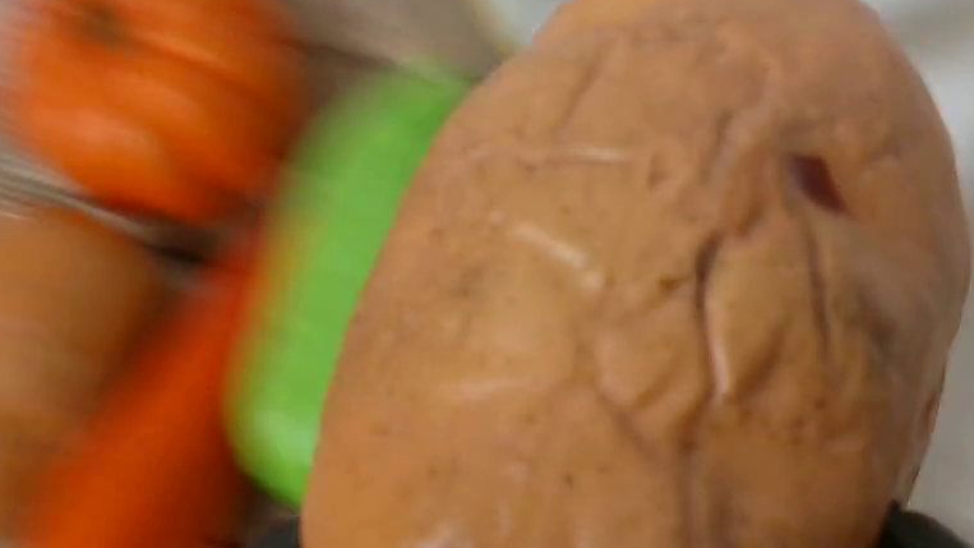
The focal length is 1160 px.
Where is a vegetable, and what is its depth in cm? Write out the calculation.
Pixel: (149, 96)
Endpoints: (2, 50), (304, 101)
Apparent size = √((304 − 2)² + (101 − 50)²) = 306 px
Physical size ≈ 8.5 cm
Distance = focal length × physical size ÷ apparent size = 1160 × 8.5 ÷ 306 = 32.2 cm
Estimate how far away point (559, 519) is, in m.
0.081
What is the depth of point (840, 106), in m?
0.098
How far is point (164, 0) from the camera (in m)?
0.322
